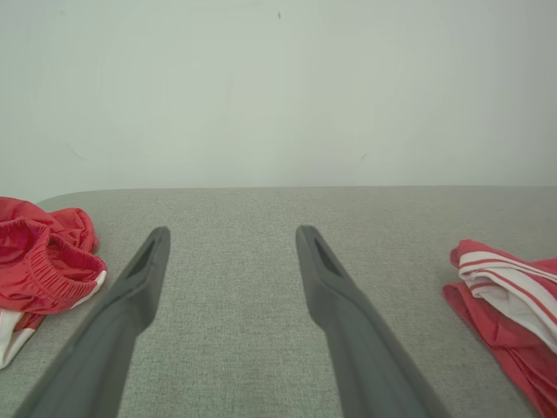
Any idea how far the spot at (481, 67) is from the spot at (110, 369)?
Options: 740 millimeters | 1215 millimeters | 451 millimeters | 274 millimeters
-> 740 millimeters
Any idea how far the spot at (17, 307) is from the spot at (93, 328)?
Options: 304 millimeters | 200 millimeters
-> 200 millimeters
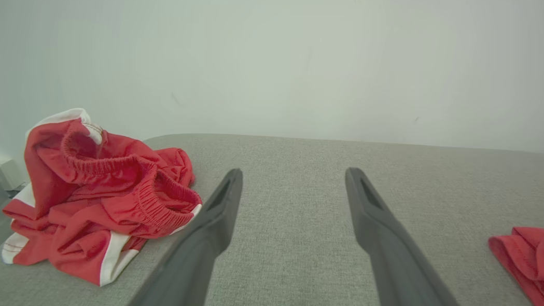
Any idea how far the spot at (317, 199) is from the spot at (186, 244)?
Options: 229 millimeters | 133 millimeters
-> 229 millimeters
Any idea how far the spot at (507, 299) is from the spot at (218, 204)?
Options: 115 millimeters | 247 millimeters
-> 247 millimeters
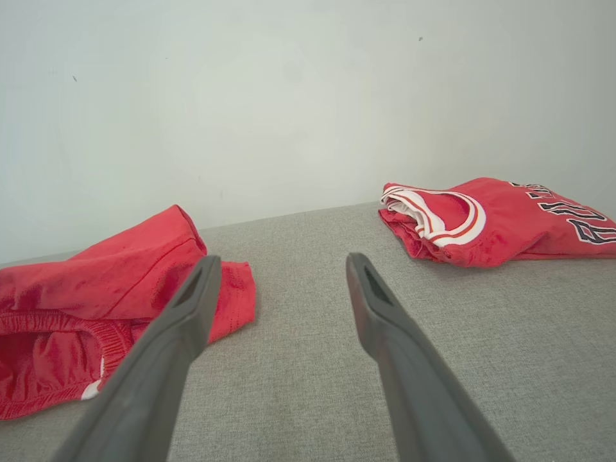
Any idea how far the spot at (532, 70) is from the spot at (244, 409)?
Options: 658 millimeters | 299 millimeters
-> 658 millimeters
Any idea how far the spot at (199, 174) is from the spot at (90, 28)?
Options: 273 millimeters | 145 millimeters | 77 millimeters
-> 273 millimeters
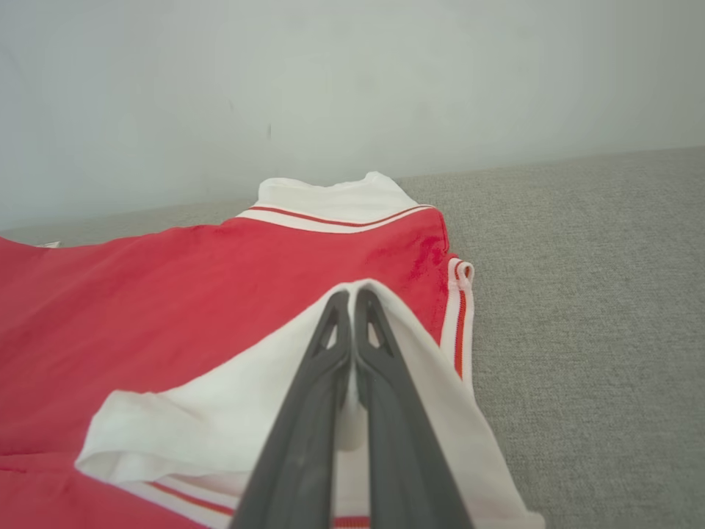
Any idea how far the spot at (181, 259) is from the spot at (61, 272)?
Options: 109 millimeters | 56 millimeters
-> 109 millimeters
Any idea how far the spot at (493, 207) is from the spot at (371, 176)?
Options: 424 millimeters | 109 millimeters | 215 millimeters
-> 109 millimeters
